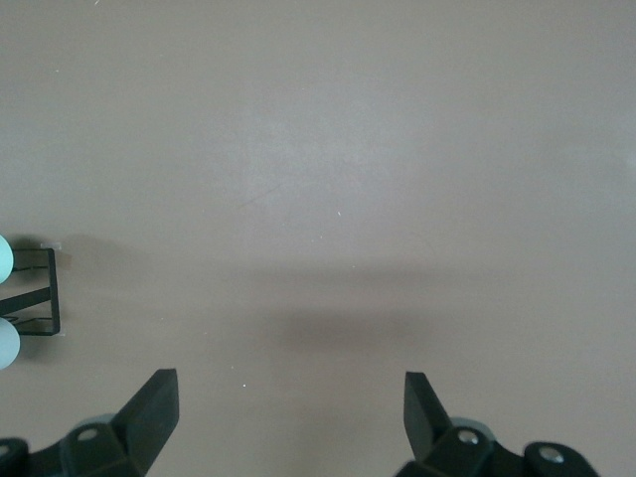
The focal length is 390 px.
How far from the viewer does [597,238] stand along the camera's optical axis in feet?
1.826

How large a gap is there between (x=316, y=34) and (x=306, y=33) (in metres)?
0.014

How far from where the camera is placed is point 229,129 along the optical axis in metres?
0.551

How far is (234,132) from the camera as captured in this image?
55.1 cm

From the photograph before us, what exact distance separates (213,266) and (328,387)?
252 mm

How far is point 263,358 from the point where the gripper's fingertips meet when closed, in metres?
0.442

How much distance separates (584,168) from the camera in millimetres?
547

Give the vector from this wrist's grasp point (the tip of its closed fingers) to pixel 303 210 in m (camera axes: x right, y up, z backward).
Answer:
(-0.014, 0.103, -0.396)

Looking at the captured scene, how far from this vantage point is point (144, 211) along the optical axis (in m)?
0.564

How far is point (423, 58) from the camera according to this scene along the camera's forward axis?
21.11 inches

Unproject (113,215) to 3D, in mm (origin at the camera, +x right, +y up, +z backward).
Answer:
(-306, 37, -566)

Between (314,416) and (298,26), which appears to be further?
(314,416)

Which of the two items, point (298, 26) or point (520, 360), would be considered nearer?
point (298, 26)

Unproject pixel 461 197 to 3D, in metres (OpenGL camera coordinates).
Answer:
(0.204, 0.062, -0.554)

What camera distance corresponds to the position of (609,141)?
54.2 cm

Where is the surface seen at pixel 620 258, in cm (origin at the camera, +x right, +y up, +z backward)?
(44.0, -2.8, -55.9)

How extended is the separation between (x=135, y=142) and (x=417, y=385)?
55.2cm

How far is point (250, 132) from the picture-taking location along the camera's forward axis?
55.1cm

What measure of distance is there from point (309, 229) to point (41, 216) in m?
0.401

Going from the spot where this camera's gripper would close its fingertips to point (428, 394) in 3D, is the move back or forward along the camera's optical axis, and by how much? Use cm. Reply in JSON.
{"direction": "back", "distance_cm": 3.8}

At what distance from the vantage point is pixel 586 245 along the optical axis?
558 mm

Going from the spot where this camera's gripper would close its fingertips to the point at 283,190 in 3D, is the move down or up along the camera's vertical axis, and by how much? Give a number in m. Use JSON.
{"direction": "up", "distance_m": 0.132}

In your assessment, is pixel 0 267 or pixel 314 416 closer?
pixel 0 267

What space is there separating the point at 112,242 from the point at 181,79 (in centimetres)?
26.0

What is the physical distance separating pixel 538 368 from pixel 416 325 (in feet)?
0.646
